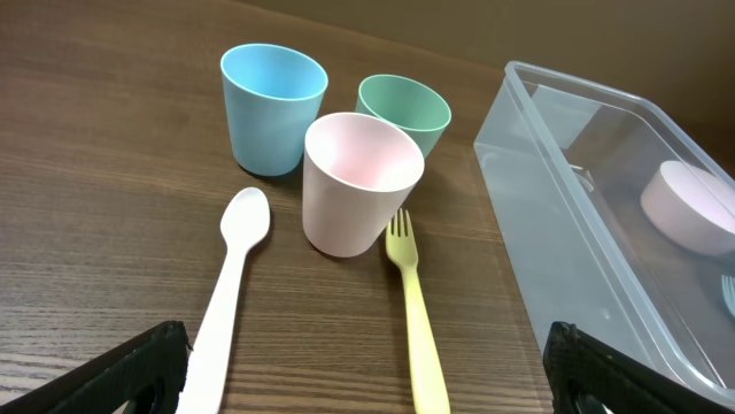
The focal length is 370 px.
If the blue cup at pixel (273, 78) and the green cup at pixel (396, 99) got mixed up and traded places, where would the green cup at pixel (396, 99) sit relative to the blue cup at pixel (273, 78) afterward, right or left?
Left.

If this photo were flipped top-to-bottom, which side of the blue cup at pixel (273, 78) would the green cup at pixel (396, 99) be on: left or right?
Right.

